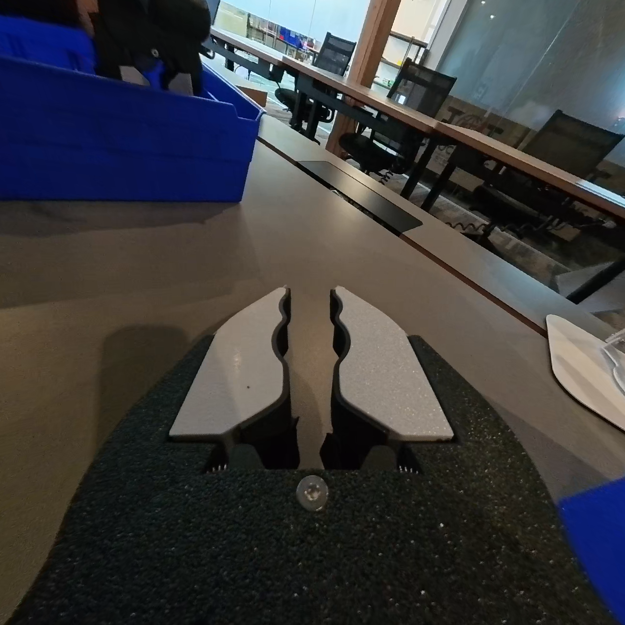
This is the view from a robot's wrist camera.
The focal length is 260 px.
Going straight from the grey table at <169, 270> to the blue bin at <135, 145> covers 4.7 in.
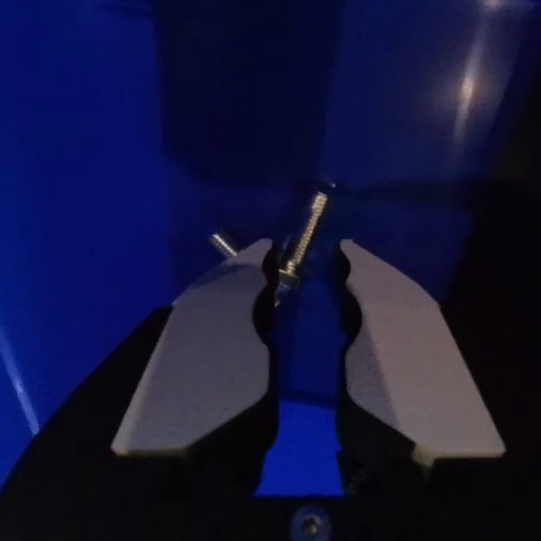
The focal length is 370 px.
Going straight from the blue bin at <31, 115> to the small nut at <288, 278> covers 3.7 in.
